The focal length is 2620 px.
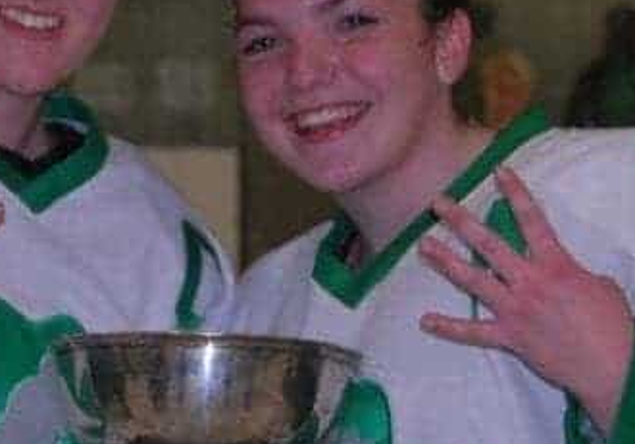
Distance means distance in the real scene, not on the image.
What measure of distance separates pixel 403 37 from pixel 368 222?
179 millimetres

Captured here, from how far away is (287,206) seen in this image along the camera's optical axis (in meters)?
8.82

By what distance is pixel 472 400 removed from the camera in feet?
7.36

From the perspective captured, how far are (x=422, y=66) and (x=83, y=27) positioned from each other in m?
0.32

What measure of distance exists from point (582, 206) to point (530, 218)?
0.35 feet

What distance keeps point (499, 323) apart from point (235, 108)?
817 cm

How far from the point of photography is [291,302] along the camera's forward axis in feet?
8.27

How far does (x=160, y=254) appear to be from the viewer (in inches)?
97.4

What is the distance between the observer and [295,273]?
8.39ft

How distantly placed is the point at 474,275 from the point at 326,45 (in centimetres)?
37

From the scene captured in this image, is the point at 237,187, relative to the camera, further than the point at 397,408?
Yes

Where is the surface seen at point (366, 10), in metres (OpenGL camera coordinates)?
(0.04, 0.19, -2.42)

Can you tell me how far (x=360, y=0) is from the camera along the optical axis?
2.41m

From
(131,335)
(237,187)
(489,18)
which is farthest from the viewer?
(237,187)

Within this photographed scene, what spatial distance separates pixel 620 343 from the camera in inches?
81.3

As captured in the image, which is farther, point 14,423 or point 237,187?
point 237,187

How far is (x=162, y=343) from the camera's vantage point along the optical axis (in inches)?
81.9

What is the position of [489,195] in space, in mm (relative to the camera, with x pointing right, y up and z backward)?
(152, 24, -2327)

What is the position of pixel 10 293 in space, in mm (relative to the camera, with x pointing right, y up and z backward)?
(-268, -62, -2280)

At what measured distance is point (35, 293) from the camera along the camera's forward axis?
2302 mm

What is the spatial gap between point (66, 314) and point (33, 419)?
122mm

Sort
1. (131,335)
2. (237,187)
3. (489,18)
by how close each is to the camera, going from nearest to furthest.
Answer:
(131,335), (489,18), (237,187)
